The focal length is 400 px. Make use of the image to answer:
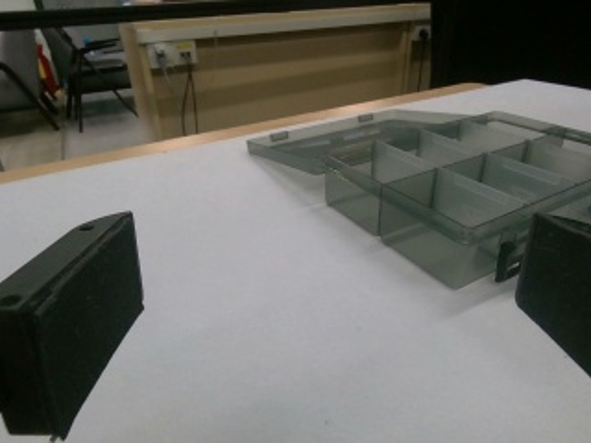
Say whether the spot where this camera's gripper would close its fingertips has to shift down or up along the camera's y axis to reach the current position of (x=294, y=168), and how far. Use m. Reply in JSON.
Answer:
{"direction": "up", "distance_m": 0.051}

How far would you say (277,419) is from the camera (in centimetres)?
15.7

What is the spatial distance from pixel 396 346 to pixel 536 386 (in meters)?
0.06

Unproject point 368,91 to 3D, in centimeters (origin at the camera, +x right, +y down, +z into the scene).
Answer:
(32.4, -58.1, 179.5)

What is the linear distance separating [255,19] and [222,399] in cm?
157.9

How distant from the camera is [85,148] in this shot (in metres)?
2.45

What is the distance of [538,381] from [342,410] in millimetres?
85

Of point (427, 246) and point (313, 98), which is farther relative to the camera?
point (313, 98)

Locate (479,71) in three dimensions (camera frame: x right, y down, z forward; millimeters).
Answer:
(480, -394, 1055)

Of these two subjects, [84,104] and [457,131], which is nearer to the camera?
[457,131]

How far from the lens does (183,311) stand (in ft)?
0.70

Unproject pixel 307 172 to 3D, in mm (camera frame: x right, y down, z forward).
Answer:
(10, -43, 351)

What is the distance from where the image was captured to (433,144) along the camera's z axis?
32.4 centimetres

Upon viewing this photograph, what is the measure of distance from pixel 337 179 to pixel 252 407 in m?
0.17

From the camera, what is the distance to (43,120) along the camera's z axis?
3088mm

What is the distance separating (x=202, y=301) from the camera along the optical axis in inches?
8.62

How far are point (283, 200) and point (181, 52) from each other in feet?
4.41

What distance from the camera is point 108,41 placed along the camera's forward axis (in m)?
2.75

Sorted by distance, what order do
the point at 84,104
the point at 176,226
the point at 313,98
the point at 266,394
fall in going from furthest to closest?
1. the point at 84,104
2. the point at 313,98
3. the point at 176,226
4. the point at 266,394

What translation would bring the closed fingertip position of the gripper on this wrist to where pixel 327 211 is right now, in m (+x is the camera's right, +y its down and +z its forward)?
(0.017, -0.010, 0.191)

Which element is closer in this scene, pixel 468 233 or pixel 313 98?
pixel 468 233

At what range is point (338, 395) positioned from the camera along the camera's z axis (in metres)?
0.17

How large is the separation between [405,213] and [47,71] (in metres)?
3.78

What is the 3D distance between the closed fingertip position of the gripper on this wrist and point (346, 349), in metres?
0.10

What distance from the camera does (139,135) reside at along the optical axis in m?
2.60

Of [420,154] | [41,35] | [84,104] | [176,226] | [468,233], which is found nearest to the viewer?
[468,233]

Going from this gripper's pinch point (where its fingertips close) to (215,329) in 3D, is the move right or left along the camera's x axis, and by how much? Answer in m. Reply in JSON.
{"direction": "left", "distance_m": 0.048}
